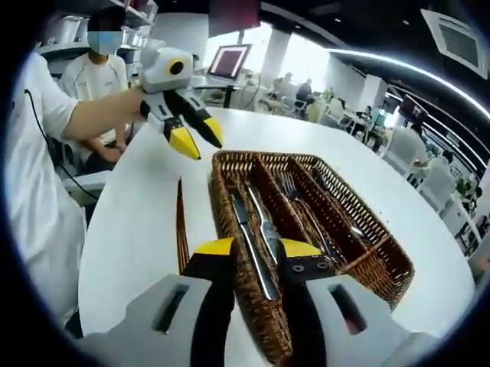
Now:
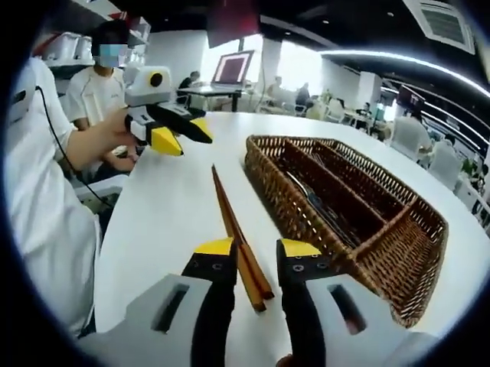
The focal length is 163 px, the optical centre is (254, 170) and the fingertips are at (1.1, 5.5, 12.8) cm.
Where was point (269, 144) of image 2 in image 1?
[238, 159]
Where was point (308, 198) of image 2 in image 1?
[261, 227]
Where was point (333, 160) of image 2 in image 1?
[305, 182]
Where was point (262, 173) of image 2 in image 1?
[219, 196]
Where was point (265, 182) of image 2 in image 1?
[220, 206]
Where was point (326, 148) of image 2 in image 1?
[300, 168]
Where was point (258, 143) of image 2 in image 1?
[226, 158]
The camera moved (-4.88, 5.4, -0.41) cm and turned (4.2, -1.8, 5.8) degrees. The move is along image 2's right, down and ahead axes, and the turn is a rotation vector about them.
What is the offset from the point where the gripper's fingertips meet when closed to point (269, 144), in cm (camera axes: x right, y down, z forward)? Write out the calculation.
Same point in image 1: (238, 159)
Lens distortion: small
Corrected for the turn = (238, 159) rotated by (-4.2, 1.8, -5.8) degrees = (243, 172)
Parallax in y = 172 - 144 = 28 px
Pixels from centre = 172 - 170 = 2 px
Depth = (focal length * move down - pixels from centre * move ahead) / parallax = (163 * 5.4 - 2 * (-0.41)) / 28 = (880.2 - (-0.82)) / 28 = 881.02 / 28 = 31.5 cm
Right of the camera ≈ 2.8 cm
Down from the camera ≈ -5.2 cm
Offset = (right, down, depth) - fingertips = (2.8, -5.2, 31.5) - (1.1, 5.5, 12.8) = (1.7, -10.7, 18.7) cm
Between the fingers? no
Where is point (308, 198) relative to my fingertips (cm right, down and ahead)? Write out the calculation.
Same point in image 1: (261, 227)
Lens distortion: small
Corrected for the turn = (261, 227) rotated by (-4.2, 1.8, -5.8) degrees = (273, 240)
Parallax in y = 240 - 198 = 42 px
Pixels from centre = 240 - 170 = 70 px
Depth = (focal length * move down - pixels from centre * move ahead) / parallax = (163 * 5.4 - 70 * (-0.41)) / 42 = (880.2 - (-28.7)) / 42 = 908.9 / 42 = 21.6 cm
Right of the camera ≈ 7.4 cm
Down from the camera ≈ 3.9 cm
Offset = (right, down, depth) - fingertips = (7.4, 3.9, 21.6) - (1.1, 5.5, 12.8) = (6.3, -1.6, 8.8) cm
Between the fingers? no
